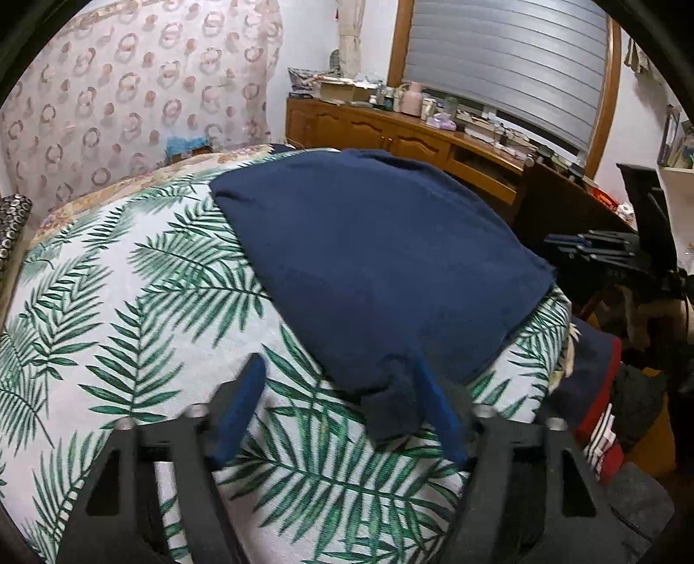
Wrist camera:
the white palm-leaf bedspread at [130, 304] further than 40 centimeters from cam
nope
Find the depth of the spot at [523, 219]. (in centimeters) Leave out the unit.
67.2
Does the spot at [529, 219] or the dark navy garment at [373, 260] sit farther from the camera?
spot at [529, 219]
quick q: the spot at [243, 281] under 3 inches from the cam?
nope
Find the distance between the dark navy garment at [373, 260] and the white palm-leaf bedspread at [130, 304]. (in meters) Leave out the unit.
0.187
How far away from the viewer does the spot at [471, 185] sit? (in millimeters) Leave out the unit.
1258
